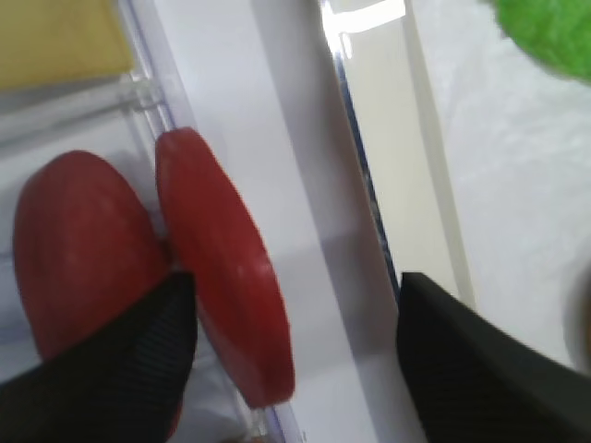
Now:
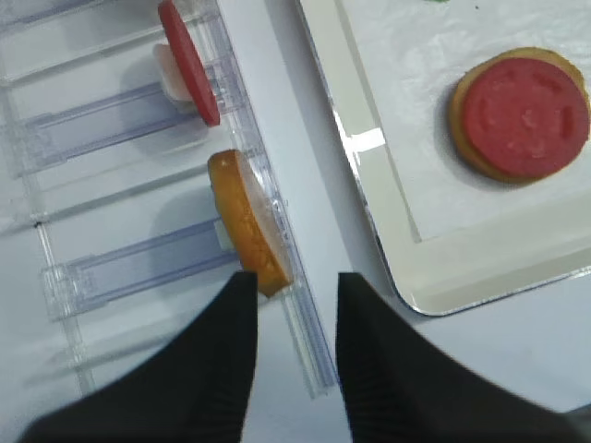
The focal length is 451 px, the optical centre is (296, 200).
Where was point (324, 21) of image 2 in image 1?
[390, 127]
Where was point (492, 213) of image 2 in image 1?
out of view
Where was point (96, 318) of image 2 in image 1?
out of view
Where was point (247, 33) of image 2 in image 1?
[232, 140]
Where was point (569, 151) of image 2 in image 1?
out of view
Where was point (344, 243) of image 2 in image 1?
out of view
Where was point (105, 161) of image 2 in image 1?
out of view
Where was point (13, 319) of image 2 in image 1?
out of view
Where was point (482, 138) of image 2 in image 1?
out of view
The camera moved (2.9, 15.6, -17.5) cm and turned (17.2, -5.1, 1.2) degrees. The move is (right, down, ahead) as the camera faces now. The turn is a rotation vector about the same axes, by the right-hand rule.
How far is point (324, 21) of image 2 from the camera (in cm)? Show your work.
Match in image 1: (390, 127)
Lens distortion: small
With the camera's turn undone = (390, 127) rotated by (-17.2, 5.1, -1.2) degrees = (432, 261)
Parallax in y = 261 - 21 = 240 px
Pixels from centre = 261 - 200 = 61 px
Depth = (focal length * move down - pixels from centre * move ahead) / parallax = (451 * 15.6 - 61 * (-17.5)) / 240 = (7035.6 - (-1067.5)) / 240 = 8103.1 / 240 = 33.8 cm
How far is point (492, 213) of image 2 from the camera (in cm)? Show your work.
Match in image 1: out of view, so can't triangulate
Estimated depth ~ 33.0 cm
